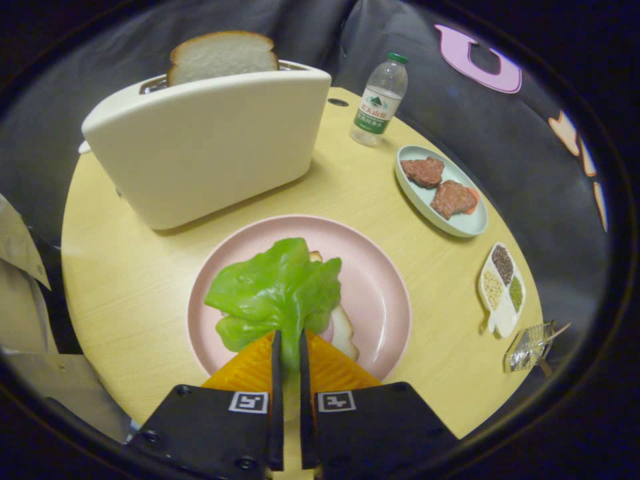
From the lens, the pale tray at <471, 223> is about 32 cm away.
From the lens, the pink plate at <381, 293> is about 21 cm away.
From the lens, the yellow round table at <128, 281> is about 17 cm away.
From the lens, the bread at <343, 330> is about 18 cm away.
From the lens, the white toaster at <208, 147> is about 14 cm away.
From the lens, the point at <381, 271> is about 22 cm away.
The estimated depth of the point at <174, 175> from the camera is 14 cm.
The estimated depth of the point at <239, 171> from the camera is 19 cm.
